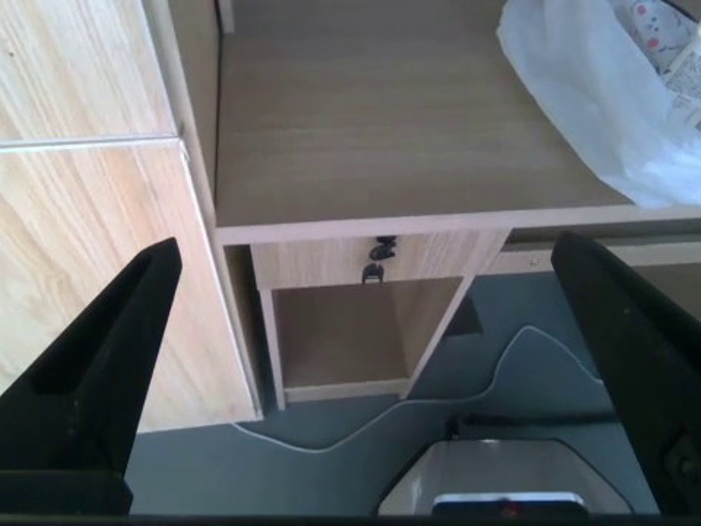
In camera coordinates, the surface at x=349, y=192 has a depth of 46.2 cm.
Going straight from the surface at x=549, y=409 to the surface at x=281, y=225 covers 84.2 cm.
The surface at x=284, y=246 and the surface at x=349, y=192 sit about 8.2 cm from each other.
Straight-line distance, the surface at x=450, y=405 to the surface at x=473, y=355: 13.1 cm.
